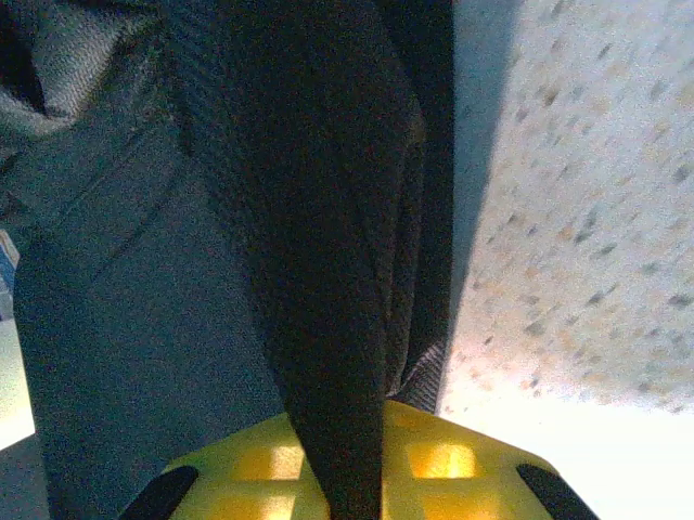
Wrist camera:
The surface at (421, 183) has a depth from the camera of 10 cm.
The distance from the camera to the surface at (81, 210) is 19 cm.
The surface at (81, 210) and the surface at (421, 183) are 17 cm apart.
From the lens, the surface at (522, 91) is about 8 cm away.
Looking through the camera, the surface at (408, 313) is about 10 cm away.
